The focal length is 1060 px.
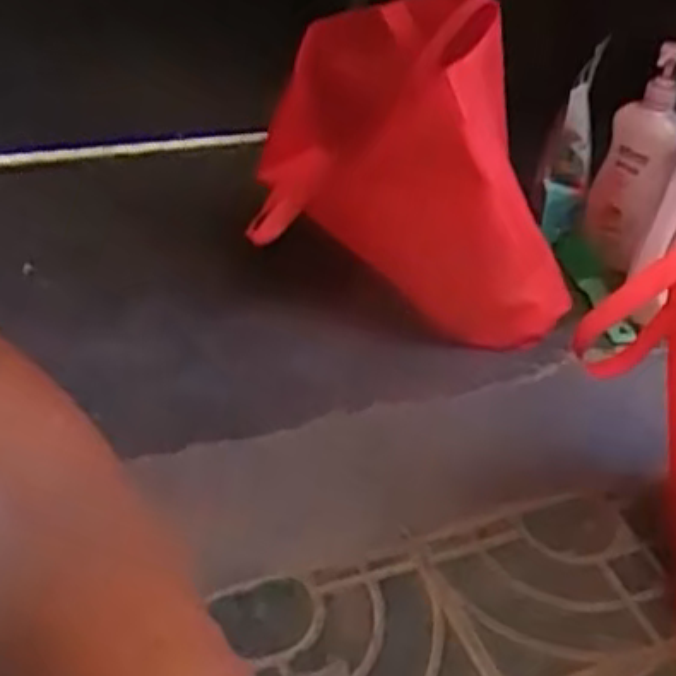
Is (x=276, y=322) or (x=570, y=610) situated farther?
(x=276, y=322)

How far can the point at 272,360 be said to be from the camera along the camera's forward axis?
1.020m

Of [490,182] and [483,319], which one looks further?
[483,319]

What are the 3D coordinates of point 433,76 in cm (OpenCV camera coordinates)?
(8.7, -23.7, 95.3)

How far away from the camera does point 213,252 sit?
1.078 metres

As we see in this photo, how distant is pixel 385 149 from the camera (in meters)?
1.042

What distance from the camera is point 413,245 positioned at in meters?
1.118

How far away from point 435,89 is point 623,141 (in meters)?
0.379

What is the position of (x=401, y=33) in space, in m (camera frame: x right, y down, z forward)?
(0.060, -0.289, 0.999)

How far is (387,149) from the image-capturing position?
104.1 centimetres

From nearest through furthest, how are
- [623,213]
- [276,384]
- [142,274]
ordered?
[276,384]
[142,274]
[623,213]

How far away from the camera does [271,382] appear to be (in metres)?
1.016

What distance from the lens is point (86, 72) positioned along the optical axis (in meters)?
1.894

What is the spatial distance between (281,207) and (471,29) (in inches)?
11.82

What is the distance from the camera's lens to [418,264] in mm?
1135

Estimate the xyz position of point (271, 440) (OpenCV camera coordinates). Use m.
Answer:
(-0.058, 0.091, 0.950)

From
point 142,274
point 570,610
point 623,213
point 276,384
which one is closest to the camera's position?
point 570,610

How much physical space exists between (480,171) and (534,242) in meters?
0.109

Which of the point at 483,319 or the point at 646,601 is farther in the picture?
the point at 483,319

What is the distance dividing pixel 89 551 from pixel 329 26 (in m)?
0.859

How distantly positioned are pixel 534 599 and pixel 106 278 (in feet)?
1.812

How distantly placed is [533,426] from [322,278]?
25.4 cm

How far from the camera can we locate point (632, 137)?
1217 mm
